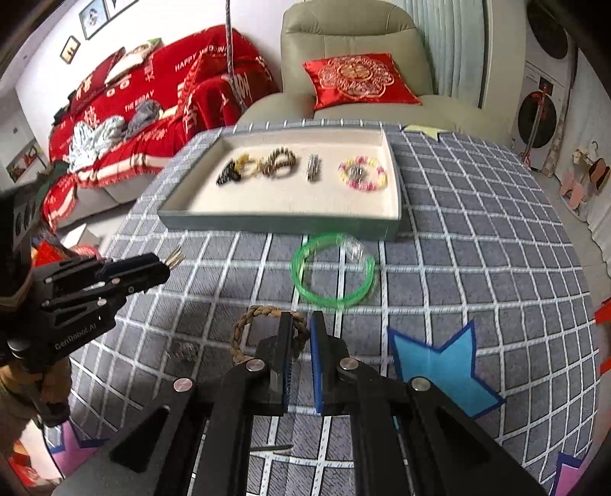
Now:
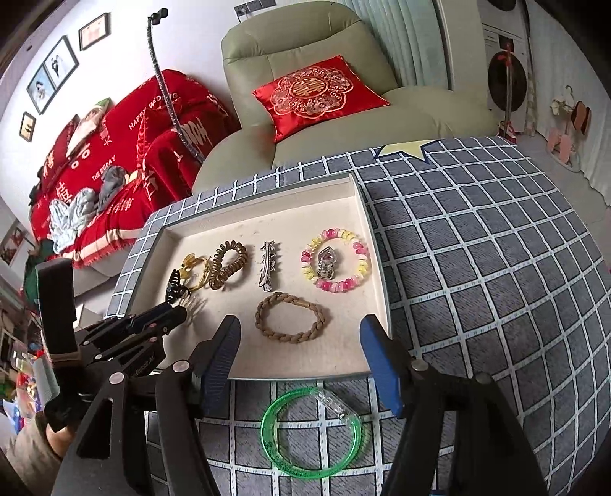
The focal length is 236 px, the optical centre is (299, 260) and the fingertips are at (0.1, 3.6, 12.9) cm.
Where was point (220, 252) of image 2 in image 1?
[274, 153]
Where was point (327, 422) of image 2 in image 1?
[346, 266]
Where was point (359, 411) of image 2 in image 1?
[373, 254]
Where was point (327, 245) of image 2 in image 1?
[358, 165]
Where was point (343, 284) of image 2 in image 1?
[366, 186]
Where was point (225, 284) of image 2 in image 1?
[273, 175]
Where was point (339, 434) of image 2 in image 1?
[355, 277]
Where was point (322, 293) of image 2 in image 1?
[350, 189]
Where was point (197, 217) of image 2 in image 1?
[251, 134]
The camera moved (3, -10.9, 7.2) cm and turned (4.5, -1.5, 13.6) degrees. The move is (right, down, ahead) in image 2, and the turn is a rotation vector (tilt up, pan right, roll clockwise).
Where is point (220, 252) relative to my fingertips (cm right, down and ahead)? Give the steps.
Same point in image 1: (274, 153)
Lens distortion: too large to triangulate
Depth by eye ≈ 25.3 cm
Right of the camera ≈ -8.8 cm
Down from the camera ≈ -1.0 cm
From the fingertips = (right, down, depth) − fingertips = (-8.8, -1.0, 25.3) − (0.1, 3.6, 12.9) = (-8.9, -4.6, 12.4) cm
Between the fingers? no
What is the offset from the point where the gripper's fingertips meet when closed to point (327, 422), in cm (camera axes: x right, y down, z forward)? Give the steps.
Same point in image 1: (346, 266)
Lens distortion: too large to triangulate
Depth by eye ≈ 14.3 cm
Right of the camera ≈ 2.1 cm
Down from the camera ≈ 12.0 cm
From the fingertips = (right, down, depth) − fingertips = (2.1, 12.0, 14.3) − (0.1, 3.6, 12.9) = (2.0, 8.4, 1.4) cm
Between the fingers? no
